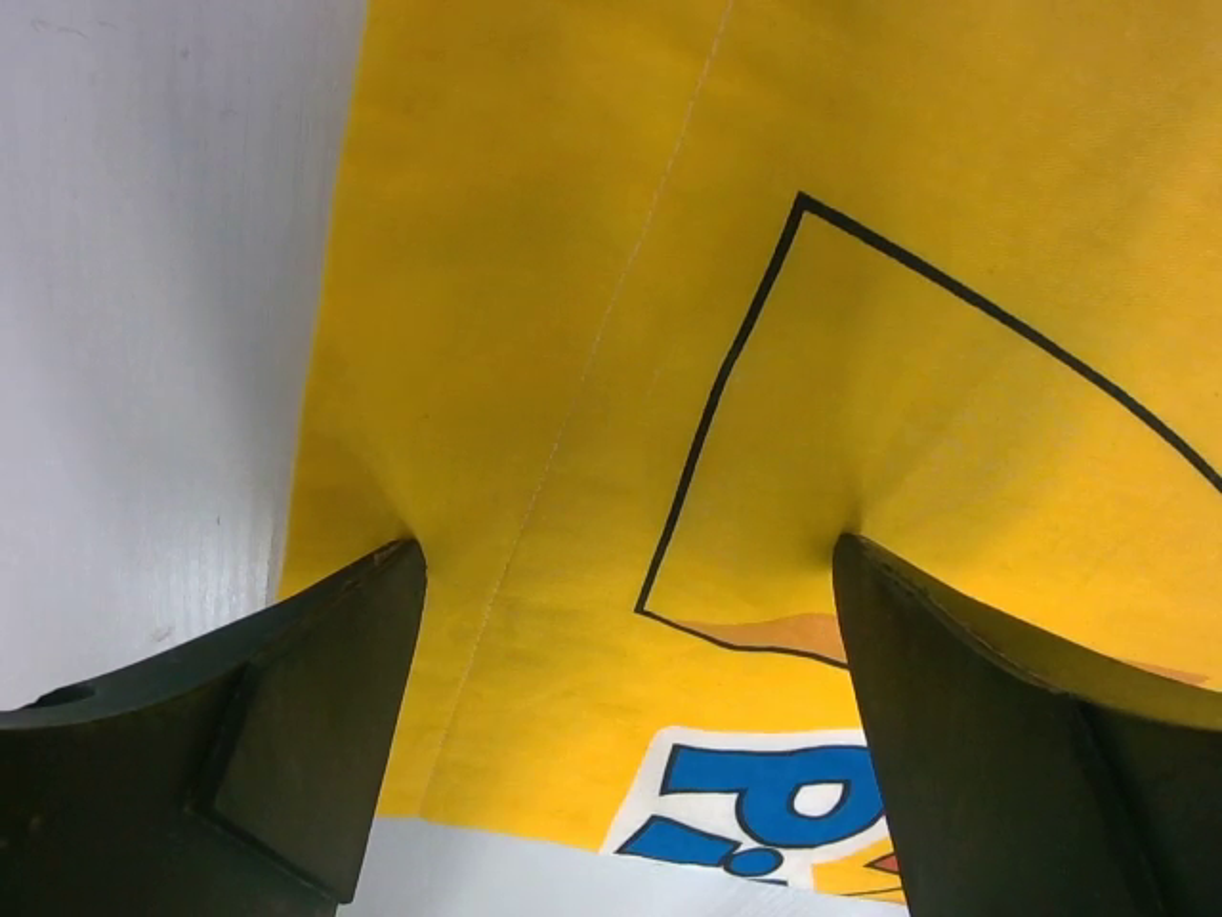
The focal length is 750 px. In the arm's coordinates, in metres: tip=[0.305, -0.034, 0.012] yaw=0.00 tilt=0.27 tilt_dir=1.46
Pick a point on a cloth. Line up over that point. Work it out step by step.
Cloth: at (860, 191)
Going straight down, the gripper lands at: (625, 555)
Offset right in the picture ≈ 0.033 m
Offset up in the picture ≈ 0.072 m
Picture right, in the arm's axes = (cos(yaw), sin(yaw)) = (cos(0.00), sin(0.00)) = (1.000, 0.000)
Picture up, in the arm's axes = (-sin(yaw), cos(yaw)) = (0.000, 1.000)
Move = offset right × picture right + offset up × picture up = 0.033 × (1.000, 0.000) + 0.072 × (0.000, 1.000) = (0.033, 0.072) m
Target = tip + move = (0.305, -0.034) + (0.033, 0.072) = (0.338, 0.038) m
Distance to move = √(0.033² + 0.072²) = 0.079 m
Already lined up (within 0.02 m)? 0.079 ≥ 0.02, so no
